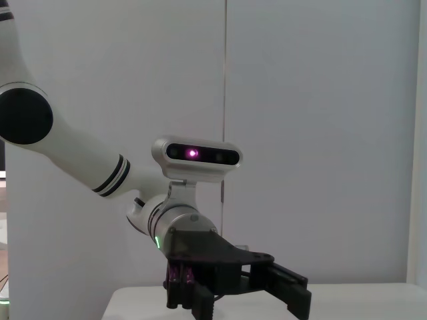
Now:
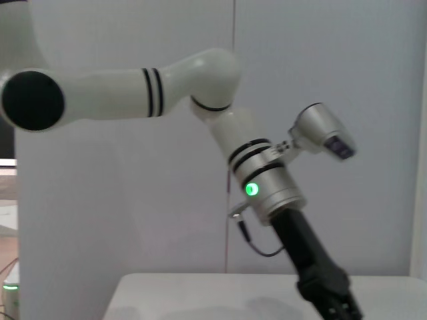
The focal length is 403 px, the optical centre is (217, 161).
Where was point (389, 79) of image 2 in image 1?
[380, 85]
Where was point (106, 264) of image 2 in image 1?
[98, 278]
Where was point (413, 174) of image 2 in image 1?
[407, 180]
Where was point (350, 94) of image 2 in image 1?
[341, 101]
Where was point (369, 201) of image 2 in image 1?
[363, 208]
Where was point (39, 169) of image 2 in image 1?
[28, 183]
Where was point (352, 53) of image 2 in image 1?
[342, 60]
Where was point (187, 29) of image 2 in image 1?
[176, 39]
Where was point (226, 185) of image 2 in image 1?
[219, 195]
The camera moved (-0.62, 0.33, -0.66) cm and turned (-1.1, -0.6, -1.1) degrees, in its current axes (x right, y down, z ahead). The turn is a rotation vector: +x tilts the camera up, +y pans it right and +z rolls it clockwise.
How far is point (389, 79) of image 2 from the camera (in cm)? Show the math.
Same point in image 1: (380, 85)
Lens distortion: small
With the camera's turn undone = (380, 85) rotated by (1.1, 0.6, 1.1) degrees = (387, 80)
Disparity in x = 387 - 389 = -2 px, too small to triangulate
Depth by eye ≈ 75.4 cm
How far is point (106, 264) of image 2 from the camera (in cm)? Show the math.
Same point in image 1: (98, 278)
Lens distortion: small
With the camera's turn undone = (98, 278) rotated by (1.1, 0.6, 1.1) degrees = (101, 267)
Disparity in x = 101 - 106 = -5 px, too small to triangulate
Depth by eye ≈ 73.2 cm
